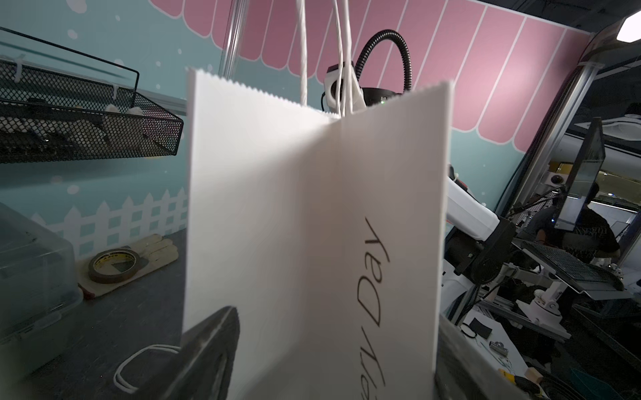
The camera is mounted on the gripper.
Prompt: Give the depth of pixel column 472, row 193 relative to the camera. In centimeters, please. Use a full sentence.
Response: From the lens, pixel column 472, row 193 is about 69.0 centimetres away.

Prompt: Report the depth difference of pixel column 576, row 193 with respect to pixel column 70, row 91. In centimeters, please. Use a full sentence.
Response: How much farther pixel column 576, row 193 is than pixel column 70, row 91 from the camera: 6.4 centimetres.

Prompt: I'm wondering how far the pale glove located at column 156, row 250 is from pixel column 496, row 103. In centimeters, please. Use a full sentence.
Response: The distance of pixel column 496, row 103 from the pale glove located at column 156, row 250 is about 108.9 centimetres.

Prompt: I want to know how far the pale glove located at column 156, row 250 is from the camera. In centimeters, please. Use a full sentence.
Response: The distance from the camera to the pale glove located at column 156, row 250 is 68.8 centimetres.

Prompt: camera to pixel column 189, row 326 longer than camera to pixel column 496, row 103? True or false?
Response: false

